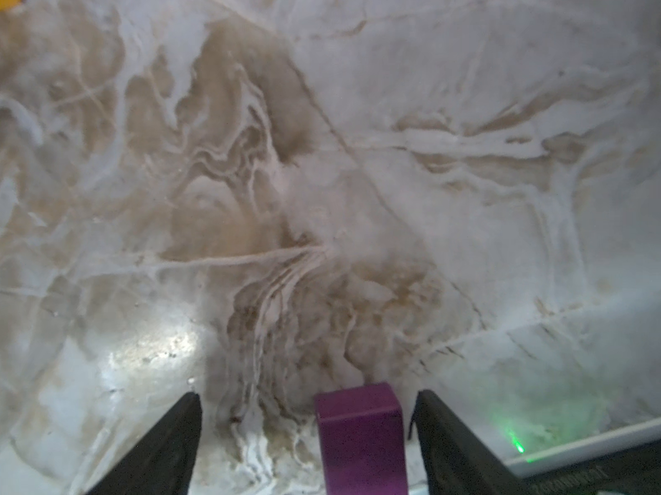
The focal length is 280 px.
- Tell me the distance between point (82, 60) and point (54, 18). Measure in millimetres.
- 12 mm
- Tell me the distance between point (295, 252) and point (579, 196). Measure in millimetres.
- 104 mm
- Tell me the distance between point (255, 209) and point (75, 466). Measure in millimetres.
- 112 mm
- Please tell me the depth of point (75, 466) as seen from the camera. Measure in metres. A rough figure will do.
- 0.10 m
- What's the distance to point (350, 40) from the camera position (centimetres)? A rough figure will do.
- 9 cm
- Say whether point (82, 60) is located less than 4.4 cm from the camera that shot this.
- no
